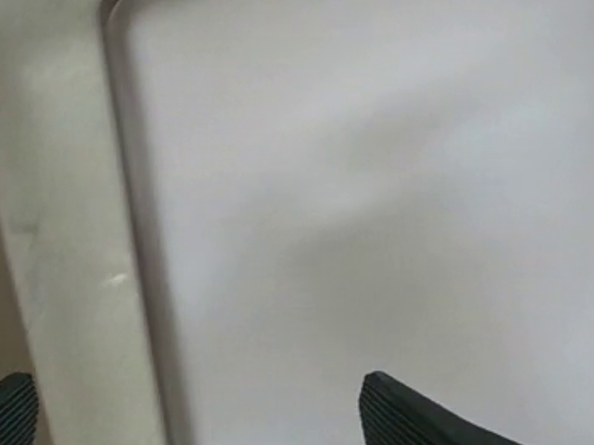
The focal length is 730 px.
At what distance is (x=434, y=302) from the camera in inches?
10.13

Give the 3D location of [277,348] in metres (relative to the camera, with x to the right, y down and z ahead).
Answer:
(-0.008, 0.045, 0.264)

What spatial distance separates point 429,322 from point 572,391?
51mm

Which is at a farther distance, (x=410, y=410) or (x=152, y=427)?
(x=152, y=427)

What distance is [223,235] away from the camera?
0.864 ft

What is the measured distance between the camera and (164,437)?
10.67 inches

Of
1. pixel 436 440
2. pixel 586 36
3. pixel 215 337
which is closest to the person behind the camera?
pixel 436 440

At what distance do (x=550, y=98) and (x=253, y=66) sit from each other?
9.9 cm

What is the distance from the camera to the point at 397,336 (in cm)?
25.9

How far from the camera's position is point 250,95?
25.9 cm

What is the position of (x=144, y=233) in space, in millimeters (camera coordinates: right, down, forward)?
(-57, 4, 267)

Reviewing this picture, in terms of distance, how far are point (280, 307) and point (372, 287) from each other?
33 mm

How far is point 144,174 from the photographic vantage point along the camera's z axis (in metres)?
0.27

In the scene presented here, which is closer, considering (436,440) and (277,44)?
(436,440)

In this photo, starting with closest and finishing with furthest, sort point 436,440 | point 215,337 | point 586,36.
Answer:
point 436,440, point 586,36, point 215,337

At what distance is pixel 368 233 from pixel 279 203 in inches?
1.29

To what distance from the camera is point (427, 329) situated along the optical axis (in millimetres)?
258

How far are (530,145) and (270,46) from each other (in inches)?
3.67

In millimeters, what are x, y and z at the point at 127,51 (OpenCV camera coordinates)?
(-63, -63, 262)

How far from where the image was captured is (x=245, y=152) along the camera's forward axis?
10.25 inches

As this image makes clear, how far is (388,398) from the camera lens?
12.7cm

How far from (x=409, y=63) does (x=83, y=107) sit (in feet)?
0.39

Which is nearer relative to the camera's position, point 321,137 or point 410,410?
point 410,410
